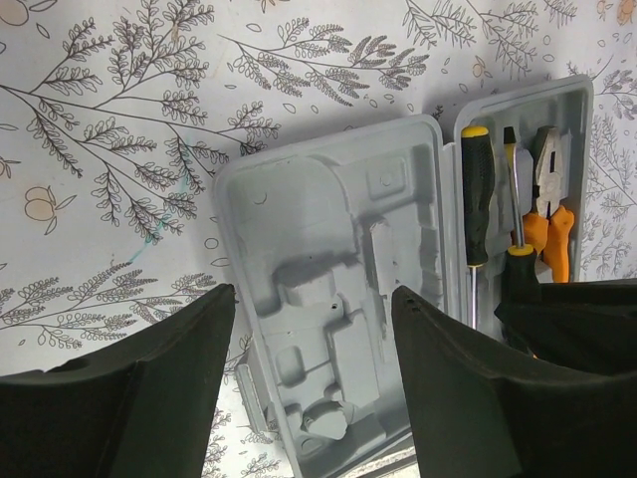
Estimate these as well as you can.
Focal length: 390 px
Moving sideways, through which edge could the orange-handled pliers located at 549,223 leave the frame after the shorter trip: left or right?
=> right
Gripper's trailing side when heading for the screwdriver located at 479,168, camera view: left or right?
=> left
